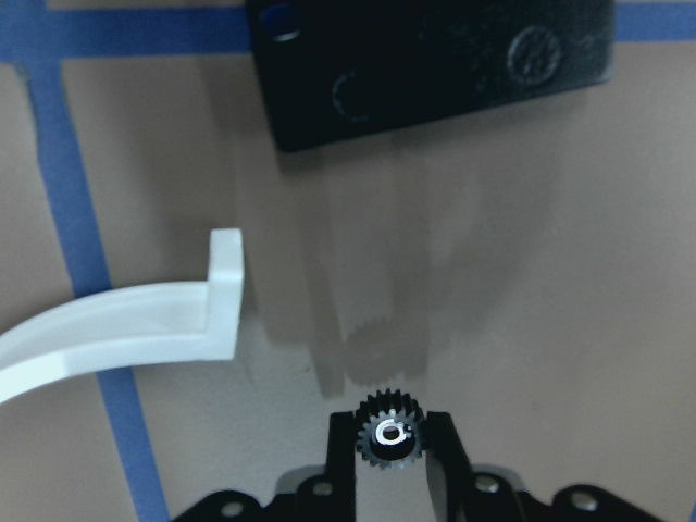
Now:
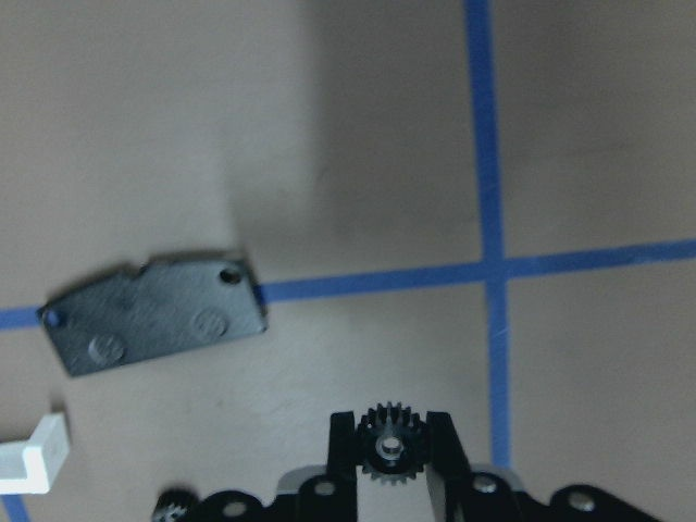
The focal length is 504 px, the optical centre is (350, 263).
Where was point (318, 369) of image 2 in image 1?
[632, 165]
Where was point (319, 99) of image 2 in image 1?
out of view
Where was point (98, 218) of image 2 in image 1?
out of view
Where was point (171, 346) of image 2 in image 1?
[465, 97]
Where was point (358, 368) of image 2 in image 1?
[683, 166]
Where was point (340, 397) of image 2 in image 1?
[646, 213]
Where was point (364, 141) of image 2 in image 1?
out of view
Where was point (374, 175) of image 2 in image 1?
out of view
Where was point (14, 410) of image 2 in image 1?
[148, 228]
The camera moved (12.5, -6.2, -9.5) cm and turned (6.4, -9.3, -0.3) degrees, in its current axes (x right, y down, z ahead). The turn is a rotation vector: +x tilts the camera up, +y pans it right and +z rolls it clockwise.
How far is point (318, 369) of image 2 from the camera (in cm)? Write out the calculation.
Same point in image 1: (632, 165)
Lens distortion: small
Without the rotation = (632, 165) rotated by (-6.4, 9.3, 0.3) degrees = (746, 217)
Shift in x = 746 - 318 = 428 px
Pixels from centre = 746 - 350 = 396 px
Depth = (focal length × move right - pixels from centre × move ahead) / shift = (504 × 12.5 - 396 × (-9.5)) / 428 = (6300 - (-3762)) / 428 = 10062 / 428 = 23.5 cm
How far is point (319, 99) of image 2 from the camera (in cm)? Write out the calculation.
Same point in image 1: out of view, so can't triangulate
Estimated depth ≈ 19.9 cm
